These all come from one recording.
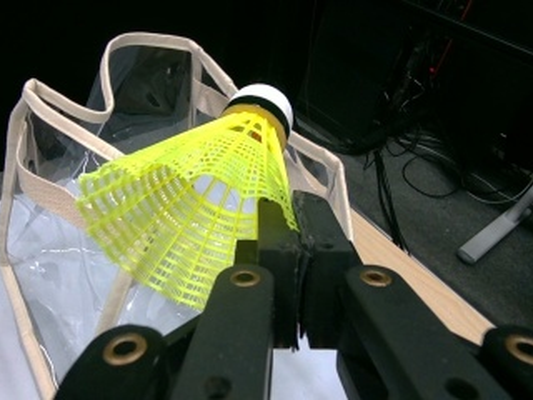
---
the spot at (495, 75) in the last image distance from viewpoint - 1.48 m
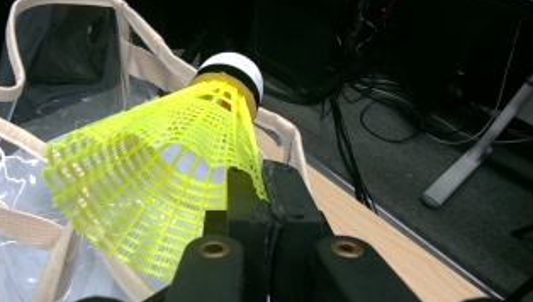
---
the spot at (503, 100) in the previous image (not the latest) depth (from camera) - 1.48 m
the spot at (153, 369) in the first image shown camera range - 0.05 m
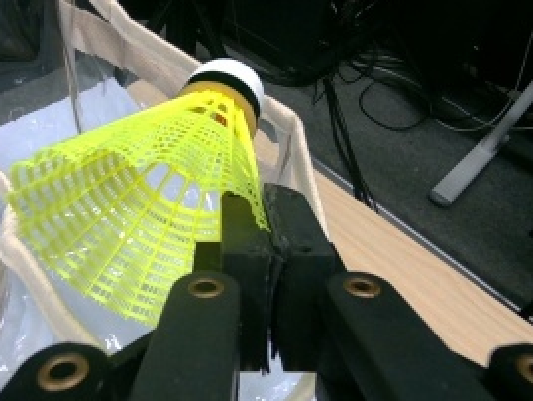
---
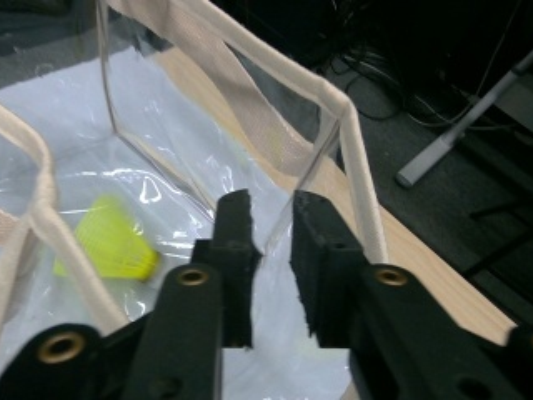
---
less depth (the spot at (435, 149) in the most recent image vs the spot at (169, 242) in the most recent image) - The spot at (169, 242) in the most recent image
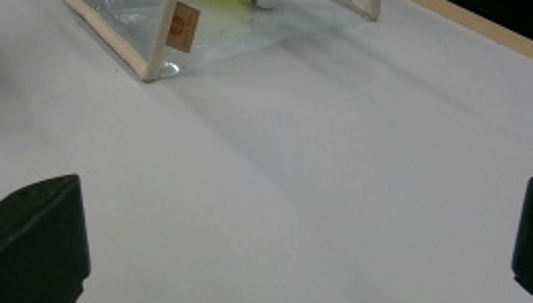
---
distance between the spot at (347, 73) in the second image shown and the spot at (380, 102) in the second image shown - 0.22 m
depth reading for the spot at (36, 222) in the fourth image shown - 0.10 m
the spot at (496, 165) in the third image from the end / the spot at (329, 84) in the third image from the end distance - 0.64 m
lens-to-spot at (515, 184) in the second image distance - 1.53 m
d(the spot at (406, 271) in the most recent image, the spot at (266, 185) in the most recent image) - 0.09 m
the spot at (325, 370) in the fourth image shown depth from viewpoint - 0.29 m
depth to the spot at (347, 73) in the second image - 1.75 m
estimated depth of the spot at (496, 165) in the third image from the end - 1.55 m
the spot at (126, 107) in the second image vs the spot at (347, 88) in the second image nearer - The spot at (126, 107) in the second image
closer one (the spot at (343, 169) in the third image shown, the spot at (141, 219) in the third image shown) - The spot at (141, 219) in the third image shown
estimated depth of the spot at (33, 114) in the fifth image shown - 0.28 m
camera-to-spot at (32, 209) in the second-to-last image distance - 0.10 m
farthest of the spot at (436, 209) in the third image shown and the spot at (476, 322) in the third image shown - The spot at (436, 209) in the third image shown
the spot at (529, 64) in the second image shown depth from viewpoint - 1.48 m
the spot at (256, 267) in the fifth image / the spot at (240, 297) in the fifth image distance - 0.02 m
